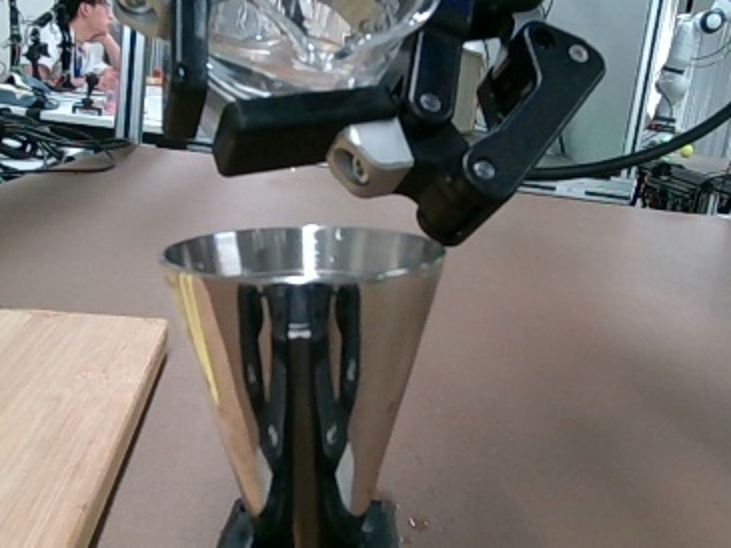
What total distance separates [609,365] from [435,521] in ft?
0.868

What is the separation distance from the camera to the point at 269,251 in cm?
14.3

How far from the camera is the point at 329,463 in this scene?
11.6 centimetres

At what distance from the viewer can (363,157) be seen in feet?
0.624

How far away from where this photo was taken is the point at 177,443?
346 millimetres

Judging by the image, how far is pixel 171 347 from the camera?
46.2 centimetres

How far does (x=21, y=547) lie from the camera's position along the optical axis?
0.235 meters

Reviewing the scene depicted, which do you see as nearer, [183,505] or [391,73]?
[391,73]

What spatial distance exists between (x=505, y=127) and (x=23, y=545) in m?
0.189

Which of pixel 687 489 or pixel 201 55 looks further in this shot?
pixel 687 489

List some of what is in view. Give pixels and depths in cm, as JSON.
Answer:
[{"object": "jigger", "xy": [307, 345], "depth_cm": 10.7}]

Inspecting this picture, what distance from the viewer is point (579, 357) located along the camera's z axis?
54.2cm

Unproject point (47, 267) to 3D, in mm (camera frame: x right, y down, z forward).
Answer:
(-241, -6, 585)

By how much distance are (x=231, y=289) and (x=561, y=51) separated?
15.3cm

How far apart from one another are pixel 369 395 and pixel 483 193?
93 mm

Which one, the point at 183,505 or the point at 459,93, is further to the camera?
the point at 183,505

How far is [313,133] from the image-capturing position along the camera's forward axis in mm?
188

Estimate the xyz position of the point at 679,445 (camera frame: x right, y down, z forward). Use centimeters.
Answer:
(16.8, 9.2, 41.7)
